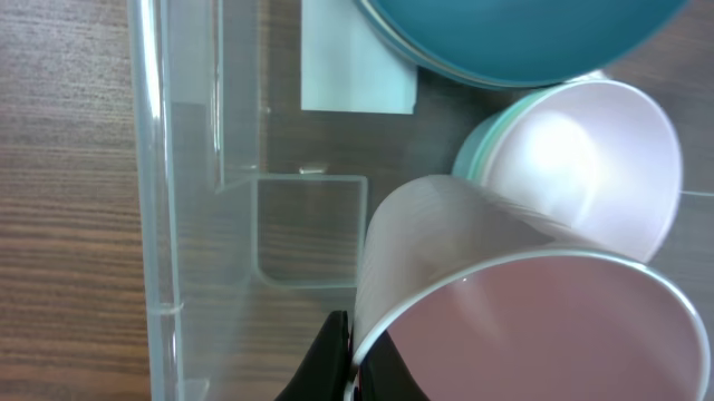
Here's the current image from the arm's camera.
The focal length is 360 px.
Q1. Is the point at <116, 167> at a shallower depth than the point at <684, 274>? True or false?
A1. true

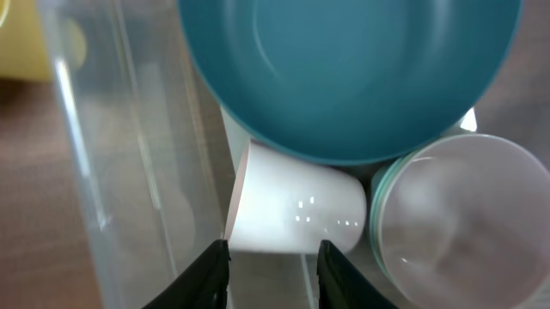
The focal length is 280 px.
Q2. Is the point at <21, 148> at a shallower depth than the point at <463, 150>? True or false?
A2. false

